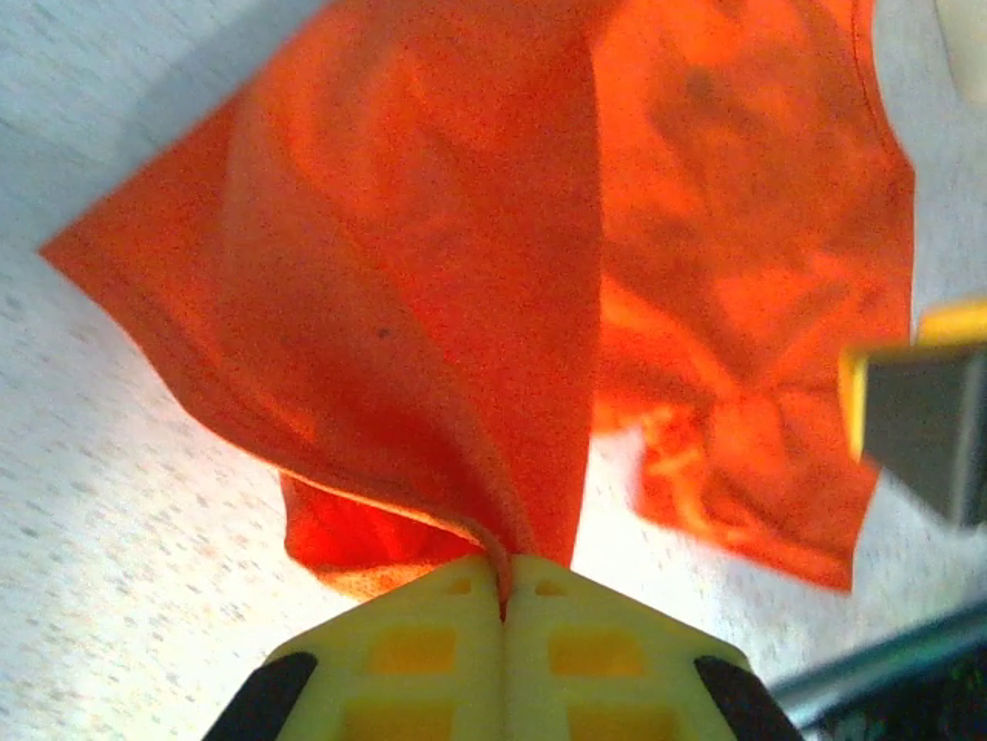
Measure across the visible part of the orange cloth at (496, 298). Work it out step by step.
Actual size ≈ 47.5 cm
Edges: (94, 298), (909, 298)
Size in pixels = 909 - 94 = 815 px
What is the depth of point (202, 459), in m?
0.29
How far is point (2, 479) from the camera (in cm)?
26.9
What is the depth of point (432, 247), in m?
0.31
